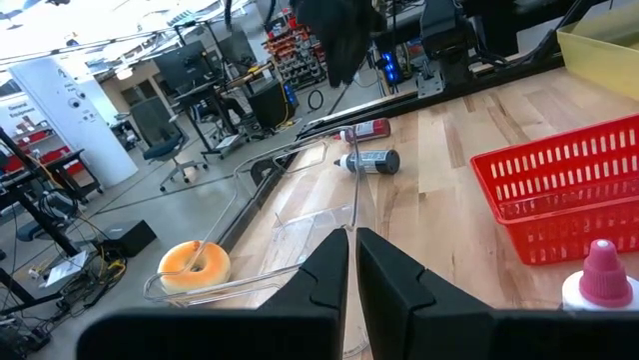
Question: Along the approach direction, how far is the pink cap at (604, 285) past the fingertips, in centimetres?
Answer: about 1.1 cm

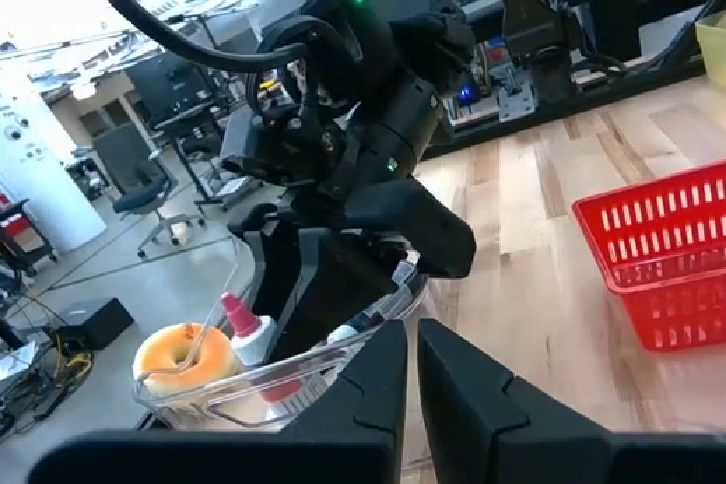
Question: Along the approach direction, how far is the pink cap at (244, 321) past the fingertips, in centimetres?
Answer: about 11.4 cm

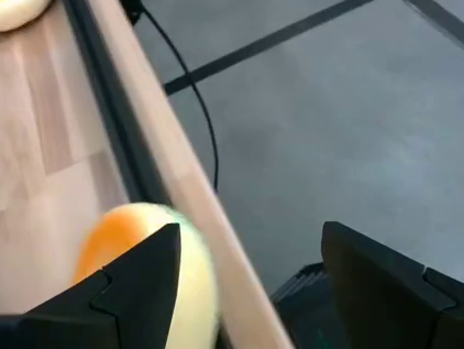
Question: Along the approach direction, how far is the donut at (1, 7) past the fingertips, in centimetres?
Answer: about 25.1 cm

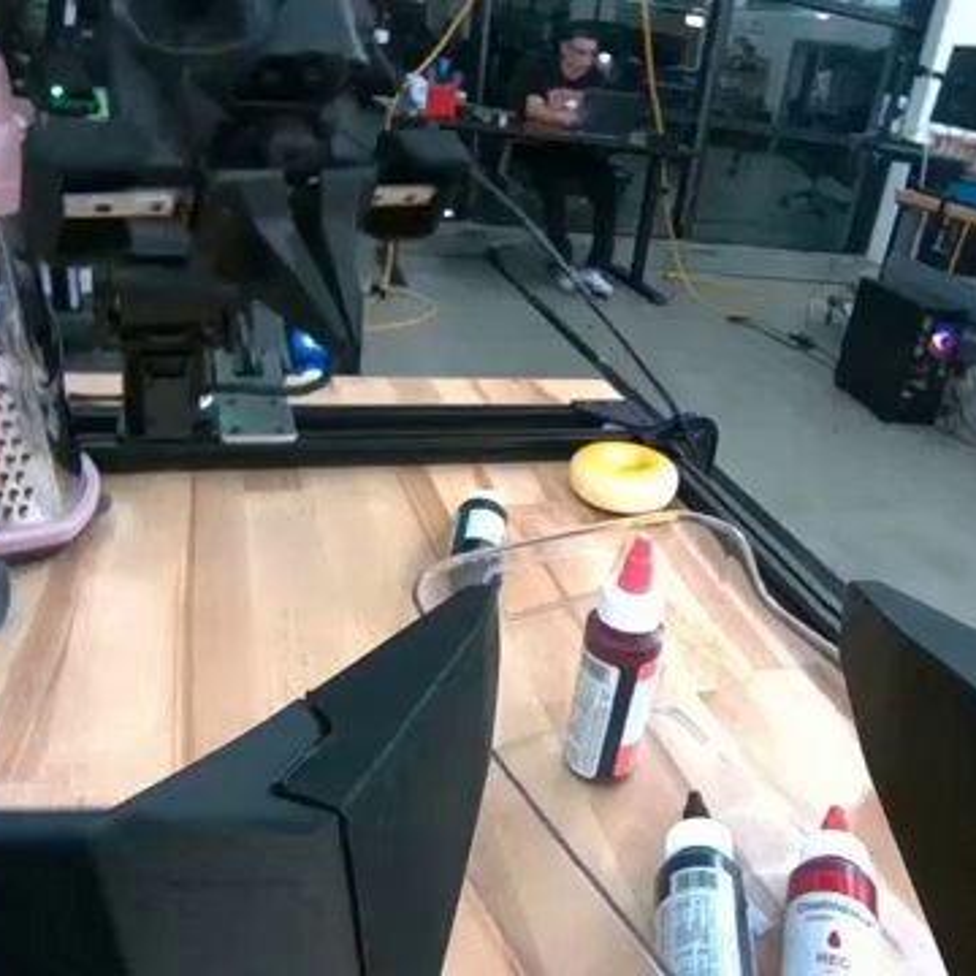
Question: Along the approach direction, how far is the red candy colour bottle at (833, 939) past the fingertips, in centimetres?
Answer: about 14.4 cm

